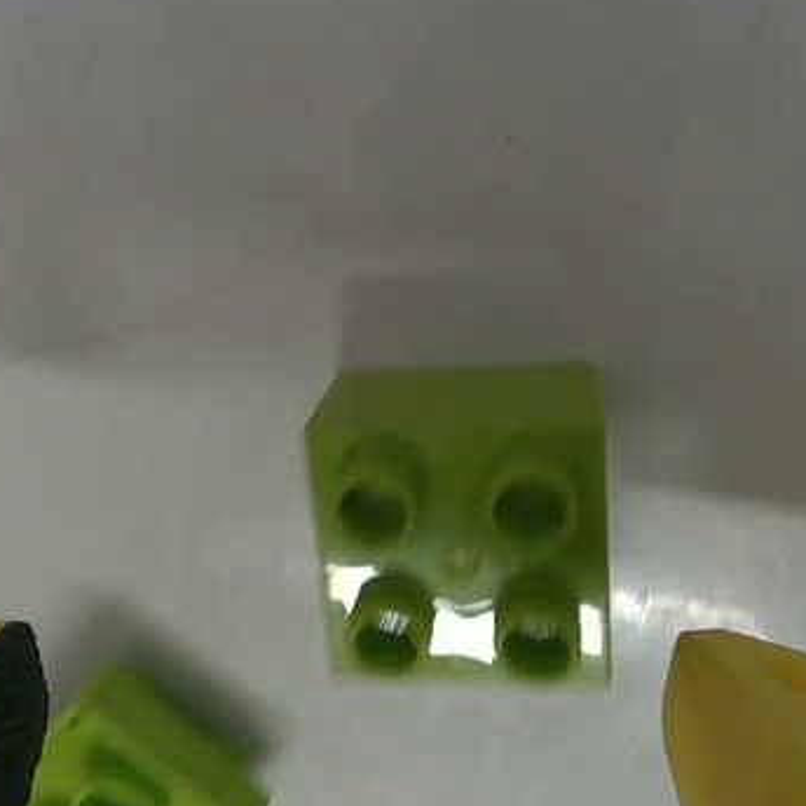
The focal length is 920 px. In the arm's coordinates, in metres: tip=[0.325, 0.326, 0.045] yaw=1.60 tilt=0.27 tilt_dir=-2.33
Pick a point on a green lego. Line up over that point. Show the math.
Green lego: at (460, 481)
Where the gripper would land: (364, 629)
Offset right in the picture ≈ 0.010 m
Offset up in the picture ≈ 0.018 m
Picture right, in the arm's axes = (cos(yaw), sin(yaw)) = (cos(1.60), sin(1.60)) = (-0.029, 1.000)
Picture up, in the arm's axes = (-sin(yaw), cos(yaw)) = (-1.000, -0.029)
Move = offset right × picture right + offset up × picture up = 0.010 × (-0.029, 1.000) + 0.018 × (-1.000, -0.029) = (-0.018, 0.009) m
New position = tip + move = (0.325, 0.326) + (-0.018, 0.009) = (0.307, 0.335) m
Distance to move = √((-0.018)² + 0.009²) = 0.02012 m
Lined up already (within 0.02 m)? 0.02012 ≥ 0.02, so no
